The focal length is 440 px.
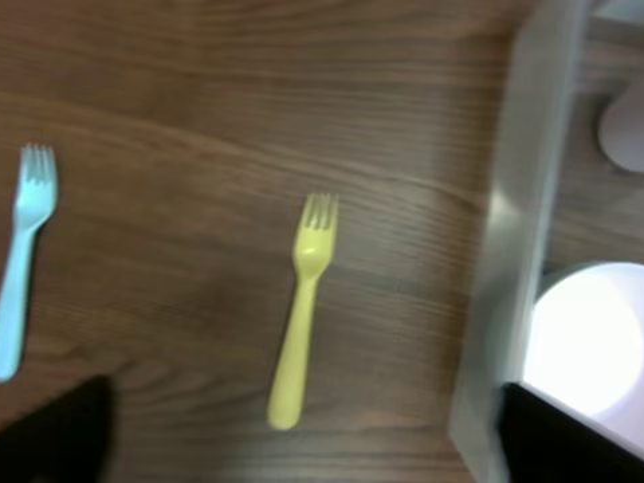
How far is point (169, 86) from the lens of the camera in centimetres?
30.0

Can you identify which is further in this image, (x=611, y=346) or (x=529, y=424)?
(x=611, y=346)

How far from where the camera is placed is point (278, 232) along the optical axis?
0.982ft

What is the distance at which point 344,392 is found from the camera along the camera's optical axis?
29.8 centimetres

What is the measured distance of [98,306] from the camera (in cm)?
29.3

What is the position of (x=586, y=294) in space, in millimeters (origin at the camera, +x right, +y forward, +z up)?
(172, 286, -34)

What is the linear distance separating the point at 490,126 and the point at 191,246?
0.735ft

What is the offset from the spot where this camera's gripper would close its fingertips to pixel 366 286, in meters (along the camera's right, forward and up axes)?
(0.034, 0.206, 0.003)

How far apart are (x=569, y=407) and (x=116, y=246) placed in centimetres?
32.3

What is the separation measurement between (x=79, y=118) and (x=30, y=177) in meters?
0.053

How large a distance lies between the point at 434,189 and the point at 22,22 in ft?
1.022

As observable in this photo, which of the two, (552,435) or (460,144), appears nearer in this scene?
(552,435)

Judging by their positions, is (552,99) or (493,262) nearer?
(552,99)

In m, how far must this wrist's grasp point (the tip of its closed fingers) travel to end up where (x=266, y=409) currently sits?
0.218

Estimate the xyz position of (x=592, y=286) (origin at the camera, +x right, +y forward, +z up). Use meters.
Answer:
(0.173, 0.282, -0.029)

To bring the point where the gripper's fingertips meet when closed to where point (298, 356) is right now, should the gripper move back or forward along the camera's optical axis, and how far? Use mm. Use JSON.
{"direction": "forward", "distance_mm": 195}

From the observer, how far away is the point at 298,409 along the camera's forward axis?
0.957 feet

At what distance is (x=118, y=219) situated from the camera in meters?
0.295

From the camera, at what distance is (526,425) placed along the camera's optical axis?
0.083 meters

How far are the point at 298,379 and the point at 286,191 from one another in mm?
127

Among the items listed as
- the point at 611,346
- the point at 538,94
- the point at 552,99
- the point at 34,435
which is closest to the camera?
the point at 34,435

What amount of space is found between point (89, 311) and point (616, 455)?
1.004ft

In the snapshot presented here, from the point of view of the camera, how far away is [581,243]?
0.307 metres

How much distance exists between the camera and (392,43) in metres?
0.306

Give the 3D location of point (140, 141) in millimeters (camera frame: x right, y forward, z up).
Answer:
(-126, 298, 69)

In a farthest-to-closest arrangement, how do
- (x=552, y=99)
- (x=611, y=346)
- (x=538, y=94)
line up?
(x=611, y=346) → (x=538, y=94) → (x=552, y=99)

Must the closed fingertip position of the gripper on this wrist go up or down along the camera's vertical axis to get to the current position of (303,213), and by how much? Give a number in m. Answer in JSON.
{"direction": "up", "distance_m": 0.053}
